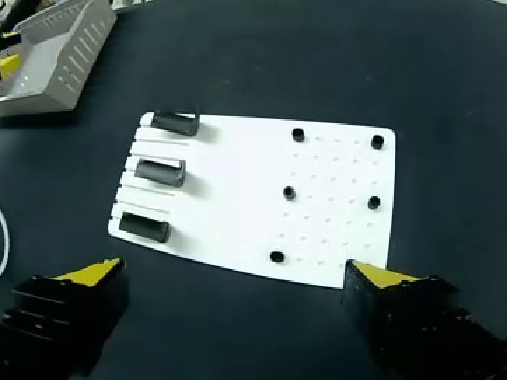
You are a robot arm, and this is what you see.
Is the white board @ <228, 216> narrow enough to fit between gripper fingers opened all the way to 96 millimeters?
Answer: nope
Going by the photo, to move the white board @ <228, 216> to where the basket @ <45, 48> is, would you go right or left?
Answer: left
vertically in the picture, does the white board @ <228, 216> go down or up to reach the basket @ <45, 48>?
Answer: up
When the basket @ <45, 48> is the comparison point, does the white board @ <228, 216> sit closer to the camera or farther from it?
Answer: closer
